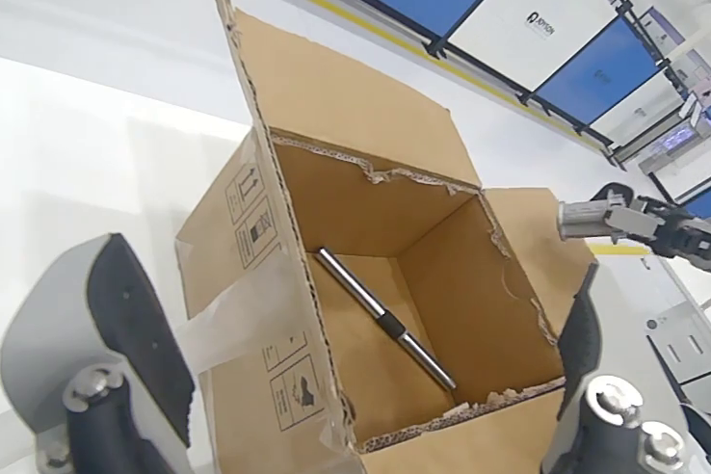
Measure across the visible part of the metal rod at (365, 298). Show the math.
Actual size: about 22.5 cm
Endpoints: (317, 250), (454, 387)
Size in pixels = sqrt((454 - 317)^2 + (387 - 250)^2) = 194 px
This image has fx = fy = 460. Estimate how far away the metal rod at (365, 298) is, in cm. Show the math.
Distance = focal length * actual size / size in pixels = 460 * 22.5 / 194 = 53.4 cm
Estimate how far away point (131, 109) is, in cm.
48.3
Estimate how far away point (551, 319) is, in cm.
47.8
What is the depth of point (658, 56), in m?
3.964
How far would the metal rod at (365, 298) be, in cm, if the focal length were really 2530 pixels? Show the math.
Distance = focal length * actual size / size in pixels = 2530 * 22.5 / 194 = 293.4 cm
